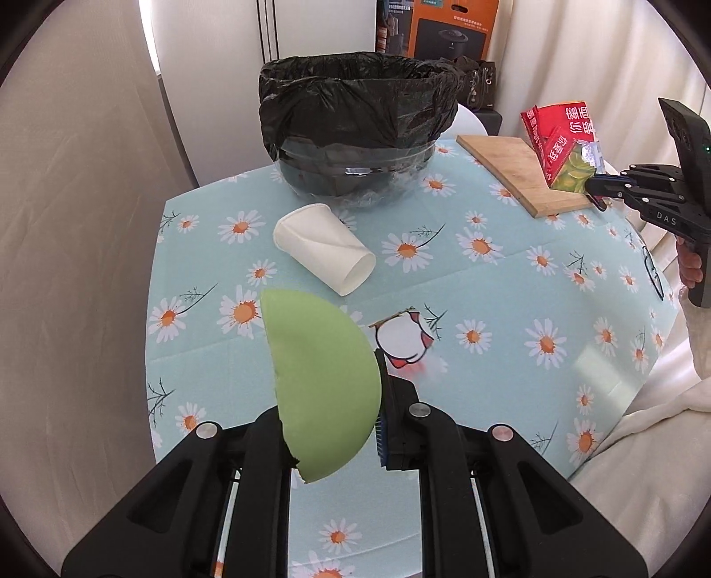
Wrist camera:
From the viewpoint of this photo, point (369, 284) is 302 mm away.
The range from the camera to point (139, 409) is 401 mm.
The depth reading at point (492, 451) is 60 mm.
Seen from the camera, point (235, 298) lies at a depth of 290 mm.
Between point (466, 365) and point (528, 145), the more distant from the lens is point (528, 145).
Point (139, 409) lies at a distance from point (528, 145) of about 1074 mm.
